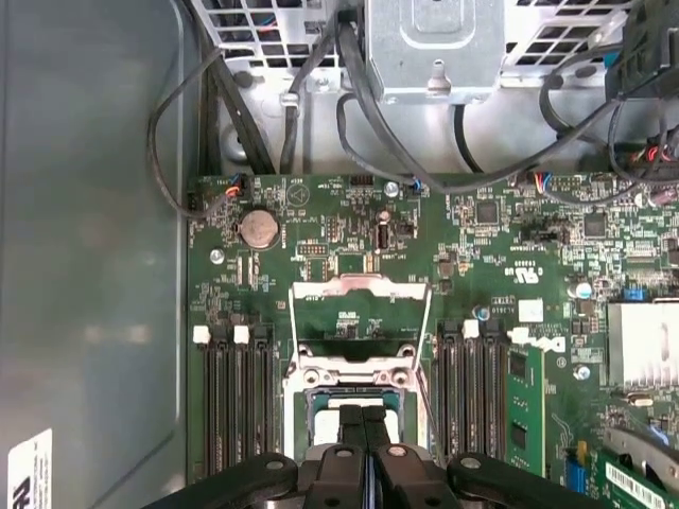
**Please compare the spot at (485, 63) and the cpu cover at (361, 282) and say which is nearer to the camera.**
spot at (485, 63)

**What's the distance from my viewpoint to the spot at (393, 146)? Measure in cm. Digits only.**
17.7

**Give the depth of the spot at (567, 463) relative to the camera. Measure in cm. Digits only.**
22.0

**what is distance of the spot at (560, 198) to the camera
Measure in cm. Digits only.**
21.3

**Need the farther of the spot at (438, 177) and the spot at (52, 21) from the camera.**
spot at (438, 177)

